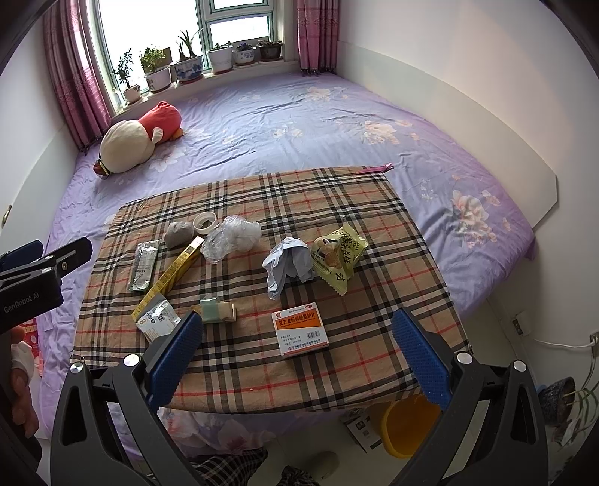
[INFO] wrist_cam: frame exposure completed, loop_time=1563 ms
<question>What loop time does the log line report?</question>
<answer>The log line reports a loop time of 1563 ms.</answer>
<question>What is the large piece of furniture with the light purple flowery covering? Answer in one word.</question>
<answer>Bed</answer>
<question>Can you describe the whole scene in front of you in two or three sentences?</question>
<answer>I'm looking at a small bedroom where a table covered with a checked cloth stands beside a bed with flowery purple bedding. Small packages, crumpled wrappers and a roll of tape are spread over the table. Potted plants line the windowsill behind the bed, and a plush toy lies near the window.</answer>
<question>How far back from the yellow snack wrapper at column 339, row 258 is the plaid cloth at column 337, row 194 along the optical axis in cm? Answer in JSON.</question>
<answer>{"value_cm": 12.4}</answer>
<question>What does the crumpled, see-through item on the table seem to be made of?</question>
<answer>It seems to be made of thin clear plastic.</answer>
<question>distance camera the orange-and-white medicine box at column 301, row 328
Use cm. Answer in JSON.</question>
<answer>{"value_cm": 22.7}</answer>
